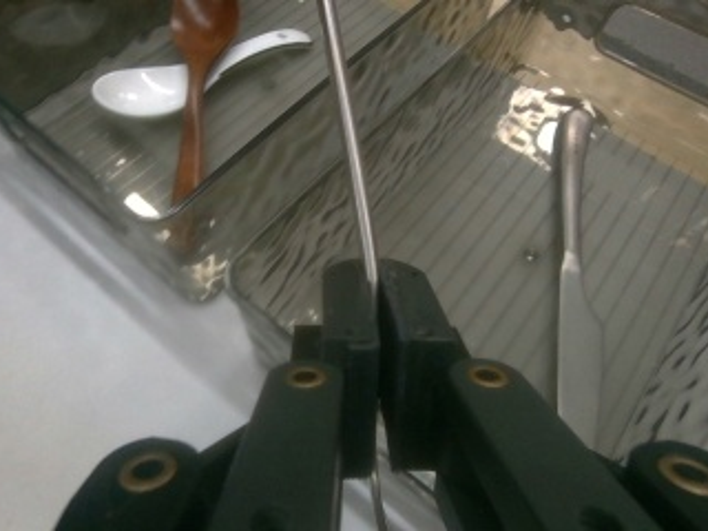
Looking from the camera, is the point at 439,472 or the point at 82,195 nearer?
the point at 439,472

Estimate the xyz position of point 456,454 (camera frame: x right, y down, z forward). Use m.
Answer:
(0.015, 0.027, 0.070)

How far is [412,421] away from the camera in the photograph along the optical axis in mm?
77

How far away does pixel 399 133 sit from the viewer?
0.21m

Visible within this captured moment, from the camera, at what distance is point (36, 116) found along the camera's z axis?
263 millimetres

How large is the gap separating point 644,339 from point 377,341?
21.2 cm

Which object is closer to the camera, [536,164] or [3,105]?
[3,105]

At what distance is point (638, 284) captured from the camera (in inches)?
9.86

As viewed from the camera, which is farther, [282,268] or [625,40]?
[625,40]

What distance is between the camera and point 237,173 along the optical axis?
17.5cm

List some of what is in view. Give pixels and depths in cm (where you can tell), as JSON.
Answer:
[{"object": "thin silver metal rod", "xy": [352, 167]}, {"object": "steel knife", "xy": [574, 275], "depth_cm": 24.5}, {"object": "reddish-brown spoon", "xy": [193, 67], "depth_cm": 26.1}, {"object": "white spoon", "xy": [158, 85], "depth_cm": 25.9}]

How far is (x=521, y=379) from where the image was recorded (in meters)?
0.07

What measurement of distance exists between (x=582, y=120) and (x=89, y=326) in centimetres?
29.1

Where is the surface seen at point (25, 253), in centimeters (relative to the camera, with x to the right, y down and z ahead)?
(-16.3, -0.6, 22.8)

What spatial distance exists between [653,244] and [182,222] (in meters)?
0.24

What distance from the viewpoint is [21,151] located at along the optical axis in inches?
10.02

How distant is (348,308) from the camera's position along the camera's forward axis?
0.276ft

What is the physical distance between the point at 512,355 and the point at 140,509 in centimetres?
20.3
